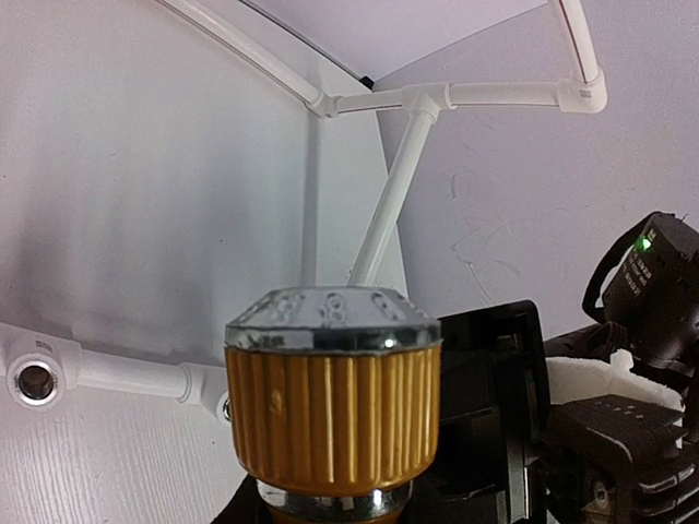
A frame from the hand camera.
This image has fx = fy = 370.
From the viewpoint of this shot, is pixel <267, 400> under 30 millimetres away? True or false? false
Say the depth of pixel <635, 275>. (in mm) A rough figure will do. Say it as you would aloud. one hundred thirty-two millimetres
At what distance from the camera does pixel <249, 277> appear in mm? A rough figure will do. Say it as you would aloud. three hundred seventy millimetres
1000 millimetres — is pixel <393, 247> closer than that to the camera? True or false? true
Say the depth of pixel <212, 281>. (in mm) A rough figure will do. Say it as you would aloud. three hundred thirty-four millimetres
